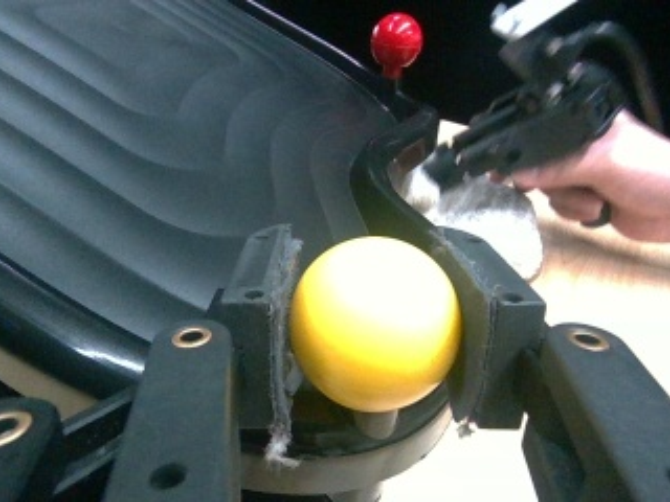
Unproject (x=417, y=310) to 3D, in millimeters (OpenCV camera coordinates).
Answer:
(15, 11, 85)

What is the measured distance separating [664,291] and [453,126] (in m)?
0.32

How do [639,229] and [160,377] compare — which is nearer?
[160,377]

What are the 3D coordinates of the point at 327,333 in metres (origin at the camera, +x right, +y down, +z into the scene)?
(-0.001, 0.015, 0.085)

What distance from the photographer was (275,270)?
88 mm

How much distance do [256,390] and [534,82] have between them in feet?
0.92

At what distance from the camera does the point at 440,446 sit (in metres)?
0.21

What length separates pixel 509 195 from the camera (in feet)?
1.07

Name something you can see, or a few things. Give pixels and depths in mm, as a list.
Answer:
- yellow ball (375,321): 83 mm

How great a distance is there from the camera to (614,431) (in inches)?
2.15

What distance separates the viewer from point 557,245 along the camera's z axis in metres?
0.36

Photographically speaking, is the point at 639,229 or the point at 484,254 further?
the point at 639,229

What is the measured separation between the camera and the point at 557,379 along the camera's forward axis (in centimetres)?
6.7

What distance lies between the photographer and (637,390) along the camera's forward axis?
0.202 ft

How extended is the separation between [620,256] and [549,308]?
0.346 ft

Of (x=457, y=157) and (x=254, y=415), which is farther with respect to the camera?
(x=457, y=157)

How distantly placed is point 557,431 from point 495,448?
164mm

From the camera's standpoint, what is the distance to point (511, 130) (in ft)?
0.95
